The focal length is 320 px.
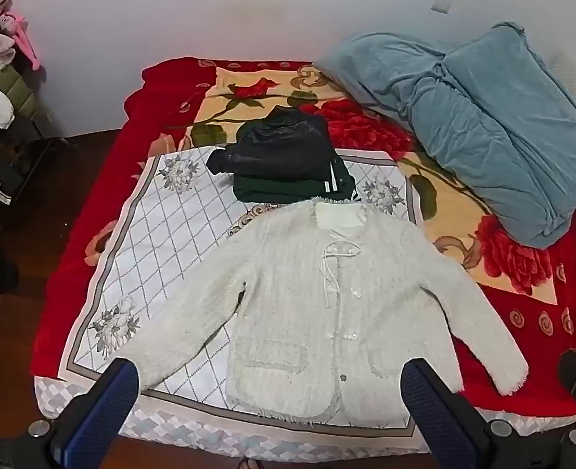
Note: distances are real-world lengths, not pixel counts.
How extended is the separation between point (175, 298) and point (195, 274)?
75 millimetres

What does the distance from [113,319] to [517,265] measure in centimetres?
109.8

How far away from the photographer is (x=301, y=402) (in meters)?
0.54

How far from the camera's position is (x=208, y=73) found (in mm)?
1209

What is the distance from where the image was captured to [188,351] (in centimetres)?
59.7

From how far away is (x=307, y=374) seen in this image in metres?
0.58

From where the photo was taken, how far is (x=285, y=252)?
745 mm

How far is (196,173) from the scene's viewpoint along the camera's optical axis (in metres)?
0.89

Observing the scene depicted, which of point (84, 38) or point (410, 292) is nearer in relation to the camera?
point (410, 292)

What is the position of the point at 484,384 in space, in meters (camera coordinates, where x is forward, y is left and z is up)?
(0.568, -0.460, -0.328)

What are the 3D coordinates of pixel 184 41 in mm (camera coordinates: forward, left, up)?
(1190, 443, 884)

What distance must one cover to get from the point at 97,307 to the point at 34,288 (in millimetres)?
837

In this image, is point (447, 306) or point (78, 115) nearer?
point (447, 306)

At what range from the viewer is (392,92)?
3.045 feet

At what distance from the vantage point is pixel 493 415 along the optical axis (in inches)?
21.00

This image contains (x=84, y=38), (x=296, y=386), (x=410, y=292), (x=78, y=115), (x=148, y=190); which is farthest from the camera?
(x=78, y=115)

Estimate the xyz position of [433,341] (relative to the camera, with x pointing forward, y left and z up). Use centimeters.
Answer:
(61.6, -32.2, -22.4)

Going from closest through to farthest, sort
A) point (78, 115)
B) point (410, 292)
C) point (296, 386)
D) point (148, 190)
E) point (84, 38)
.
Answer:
point (296, 386)
point (410, 292)
point (148, 190)
point (84, 38)
point (78, 115)

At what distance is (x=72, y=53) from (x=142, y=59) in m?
0.41

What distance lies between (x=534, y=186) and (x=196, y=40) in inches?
55.98

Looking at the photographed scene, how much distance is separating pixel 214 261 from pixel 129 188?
37.4 centimetres

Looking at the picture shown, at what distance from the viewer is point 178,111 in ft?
3.48
